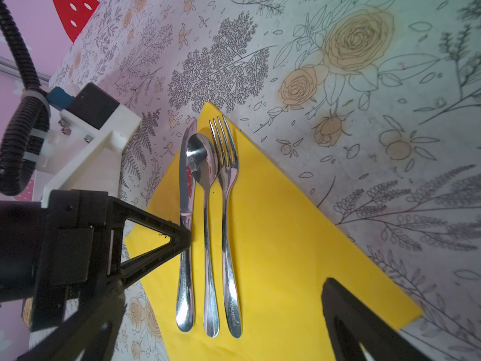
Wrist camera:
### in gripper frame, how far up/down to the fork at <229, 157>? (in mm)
up by 21

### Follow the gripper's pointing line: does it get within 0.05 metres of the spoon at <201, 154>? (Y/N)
Y

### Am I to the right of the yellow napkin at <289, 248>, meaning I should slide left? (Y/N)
N

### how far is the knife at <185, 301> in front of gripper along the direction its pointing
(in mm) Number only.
60

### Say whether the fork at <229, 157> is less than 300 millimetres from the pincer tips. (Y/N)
Y

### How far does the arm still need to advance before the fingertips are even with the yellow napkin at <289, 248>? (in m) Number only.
0.042

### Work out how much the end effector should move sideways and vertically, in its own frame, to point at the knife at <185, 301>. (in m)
left by 0.034, down by 0.098

